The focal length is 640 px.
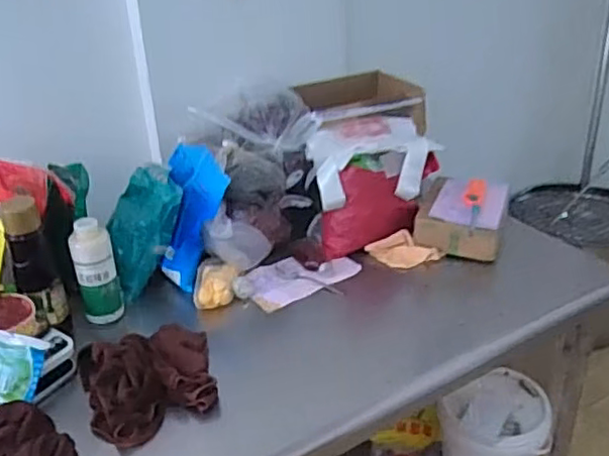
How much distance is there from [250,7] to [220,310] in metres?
0.591

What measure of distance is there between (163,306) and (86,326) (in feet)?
0.467

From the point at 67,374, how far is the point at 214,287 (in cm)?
29.1

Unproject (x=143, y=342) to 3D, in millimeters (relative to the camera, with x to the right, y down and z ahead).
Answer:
(-254, 181, 1007)

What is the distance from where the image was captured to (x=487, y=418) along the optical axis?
4.686ft

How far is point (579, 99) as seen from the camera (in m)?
2.163

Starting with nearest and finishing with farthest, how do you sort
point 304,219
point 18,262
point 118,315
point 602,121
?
1. point 18,262
2. point 118,315
3. point 304,219
4. point 602,121

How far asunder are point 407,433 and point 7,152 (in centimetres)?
108.2

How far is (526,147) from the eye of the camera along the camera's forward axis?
2.386 m

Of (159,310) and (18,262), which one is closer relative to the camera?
(18,262)

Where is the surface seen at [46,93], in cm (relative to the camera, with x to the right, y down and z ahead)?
(-47.8, -25.0, 117.5)

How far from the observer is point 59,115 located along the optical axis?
3.931 feet

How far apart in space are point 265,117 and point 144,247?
364 mm

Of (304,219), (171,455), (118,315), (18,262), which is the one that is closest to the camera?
(171,455)

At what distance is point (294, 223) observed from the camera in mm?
1382

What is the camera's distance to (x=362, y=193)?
1266 millimetres

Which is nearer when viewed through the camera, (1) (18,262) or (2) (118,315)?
(1) (18,262)

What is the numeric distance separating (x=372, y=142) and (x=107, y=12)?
559 mm

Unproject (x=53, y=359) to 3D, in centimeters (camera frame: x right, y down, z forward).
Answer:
(-39.1, 20.5, 98.3)

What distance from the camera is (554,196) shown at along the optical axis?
2185 mm

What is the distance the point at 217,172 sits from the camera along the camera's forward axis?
1127 mm

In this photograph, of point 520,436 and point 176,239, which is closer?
point 176,239

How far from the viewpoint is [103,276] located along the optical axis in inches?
42.80
